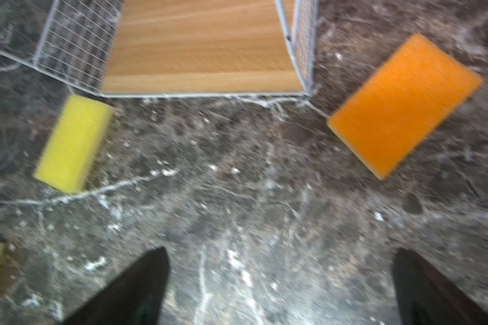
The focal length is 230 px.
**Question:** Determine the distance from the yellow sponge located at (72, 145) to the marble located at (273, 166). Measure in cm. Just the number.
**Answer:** 27.2

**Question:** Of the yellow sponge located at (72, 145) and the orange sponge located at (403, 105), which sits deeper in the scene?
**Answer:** yellow sponge

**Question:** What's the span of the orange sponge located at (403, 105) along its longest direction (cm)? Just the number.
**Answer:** 11.8

